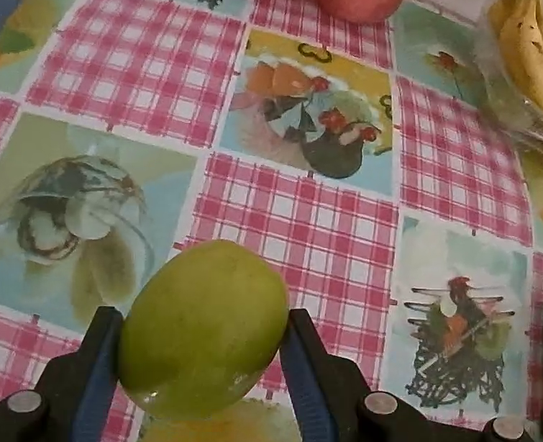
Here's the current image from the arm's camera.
Question: the depth at the point at <403, 94>?
Answer: About 0.309 meters from the camera.

Question: Looking at this photo, is the point at <146, 193> farther from the camera than the point at <539, 6>? Answer yes or no.
Answer: No.

Question: How far does the point at <382, 82> sit from the point at <146, 193>?
Answer: I'd say 0.191 meters.

